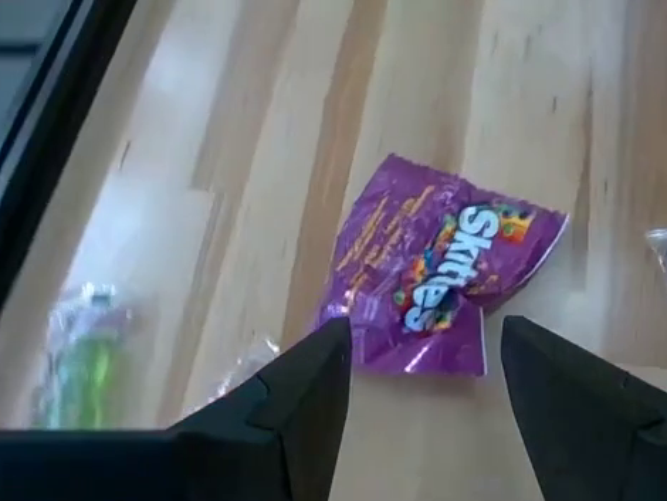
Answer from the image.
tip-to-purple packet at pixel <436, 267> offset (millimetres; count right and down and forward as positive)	5, -1, 45
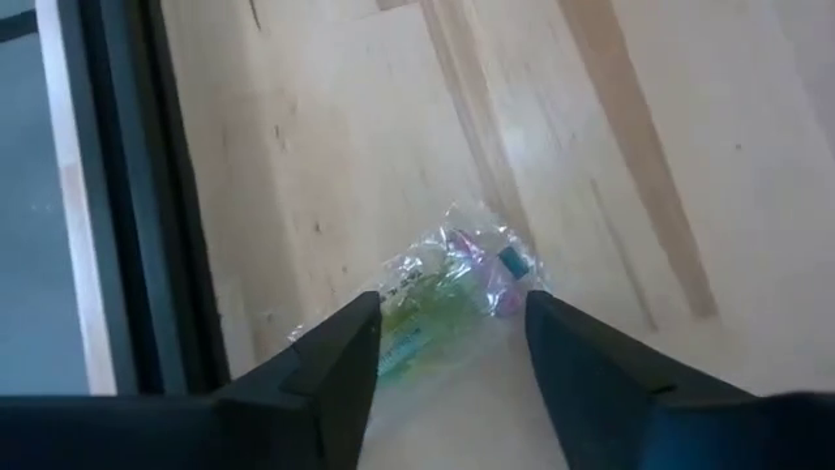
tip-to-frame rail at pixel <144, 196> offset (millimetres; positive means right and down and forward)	-90, -25, 21
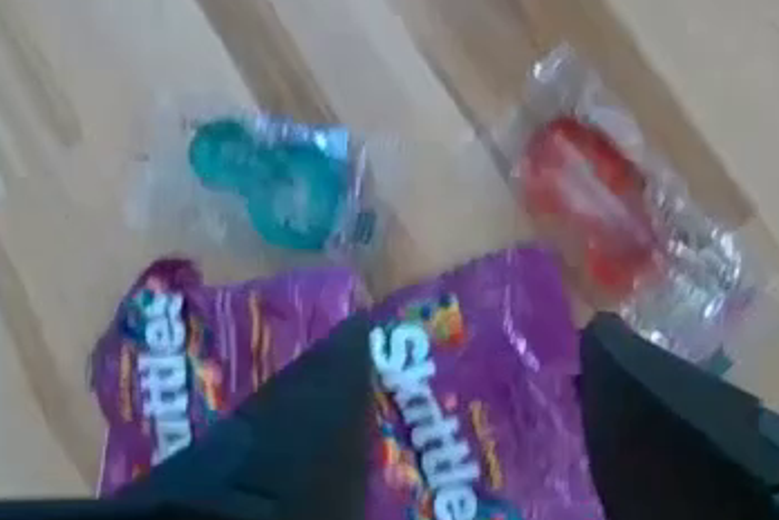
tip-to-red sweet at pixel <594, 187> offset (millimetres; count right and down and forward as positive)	34, -2, 73
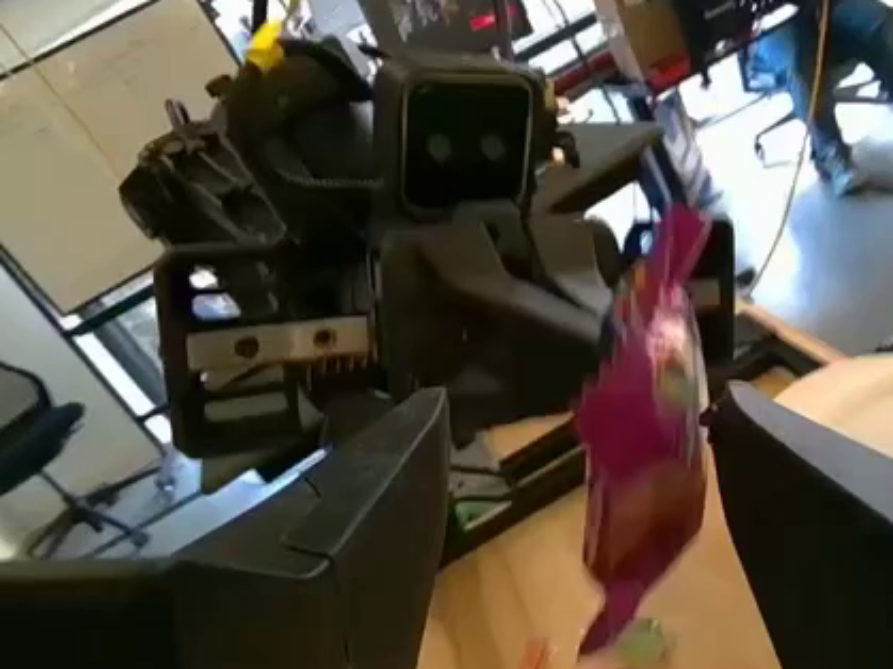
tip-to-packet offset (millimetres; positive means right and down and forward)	9, -4, -6
